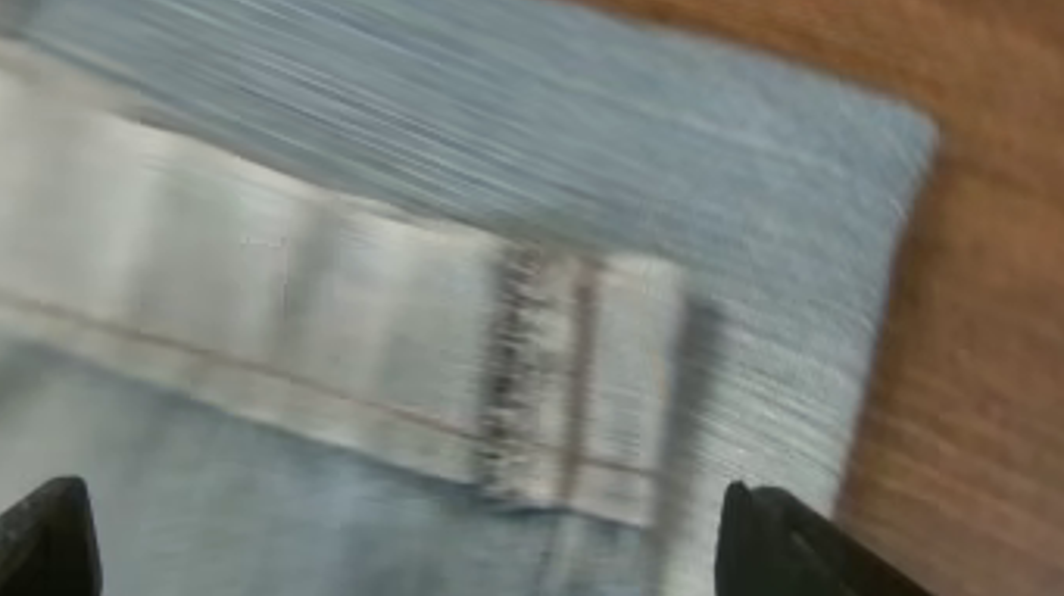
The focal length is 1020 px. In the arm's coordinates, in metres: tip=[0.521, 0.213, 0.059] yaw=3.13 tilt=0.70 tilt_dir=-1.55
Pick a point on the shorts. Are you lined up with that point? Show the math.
Shorts: pixel (223, 98)
Where the gripper would land if it went straight down: (441, 495)
Error right in the image ≈ -0.039 m
Error up in the image ≈ 0.065 m
Image right, in the arm's axes = (cos(yaw), sin(yaw)) = (cos(3.13), sin(3.13)) = (-1.000, 0.012)
Image up, in the arm's axes = (-sin(yaw), cos(yaw)) = (-0.012, -1.000)
Move = error right · image right + error up · image up = -0.039 · (-1.000, 0.012) + 0.065 · (-0.012, -1.000) = (0.038, -0.065) m
Target = tip + move = (0.521, 0.213) + (0.038, -0.065) = (0.559, 0.148) m
Distance to move = √(0.038² + (-0.065)²) = 0.075 m
Lined up (within 0.02 m)? 0.075 ≥ 0.02, so no
